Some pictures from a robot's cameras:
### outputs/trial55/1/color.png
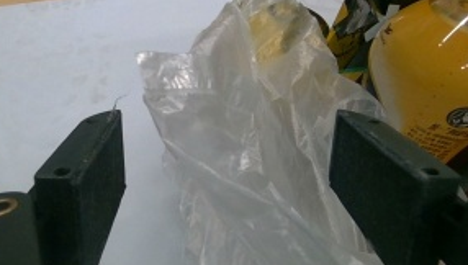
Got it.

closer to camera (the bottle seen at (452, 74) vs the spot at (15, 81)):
The bottle seen at (452, 74)
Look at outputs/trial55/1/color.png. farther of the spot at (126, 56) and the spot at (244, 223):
The spot at (126, 56)
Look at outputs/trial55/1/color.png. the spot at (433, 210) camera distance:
7.4 cm
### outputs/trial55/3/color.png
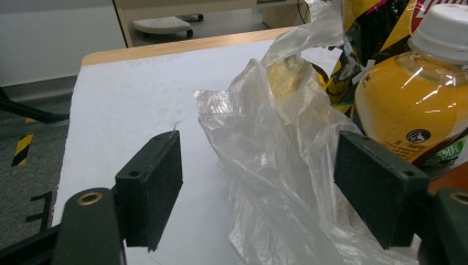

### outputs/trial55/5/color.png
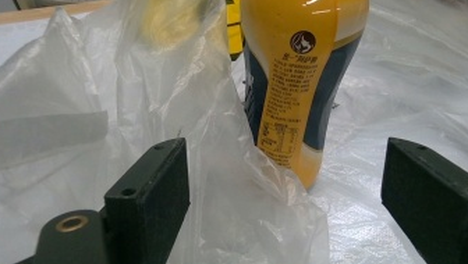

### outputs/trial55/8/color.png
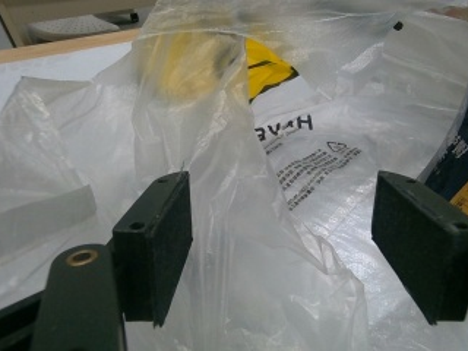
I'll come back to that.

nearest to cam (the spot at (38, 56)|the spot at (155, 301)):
The spot at (155, 301)
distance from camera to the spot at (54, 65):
36.5 cm
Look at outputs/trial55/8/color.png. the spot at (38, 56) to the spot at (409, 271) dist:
47.5 cm
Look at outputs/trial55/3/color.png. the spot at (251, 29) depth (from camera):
196.2 cm
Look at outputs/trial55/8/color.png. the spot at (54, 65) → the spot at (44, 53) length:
7.4 cm
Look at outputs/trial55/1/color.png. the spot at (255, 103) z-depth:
16.3 cm
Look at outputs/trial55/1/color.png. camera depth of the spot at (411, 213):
7.6 cm
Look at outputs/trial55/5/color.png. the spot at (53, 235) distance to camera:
6.3 cm
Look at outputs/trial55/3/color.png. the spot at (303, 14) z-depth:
157.1 cm
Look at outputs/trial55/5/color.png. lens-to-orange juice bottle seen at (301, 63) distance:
12.9 cm
